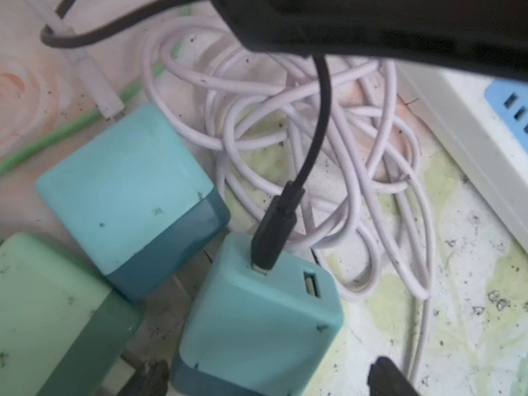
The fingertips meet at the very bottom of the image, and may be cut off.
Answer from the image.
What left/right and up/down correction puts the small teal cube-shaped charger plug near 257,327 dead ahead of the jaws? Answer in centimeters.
Move 0.2 cm to the left and 0.5 cm up to align with the small teal cube-shaped charger plug near 257,327.

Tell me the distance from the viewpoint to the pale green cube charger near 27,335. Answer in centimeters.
Maybe 10.2 cm.

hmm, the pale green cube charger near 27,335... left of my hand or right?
From what I can see, left.

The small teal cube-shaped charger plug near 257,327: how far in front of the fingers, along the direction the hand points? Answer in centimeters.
I'd say 1.3 cm.

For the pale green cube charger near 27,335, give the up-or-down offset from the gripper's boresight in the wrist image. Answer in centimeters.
A correction of 0.5 cm up.

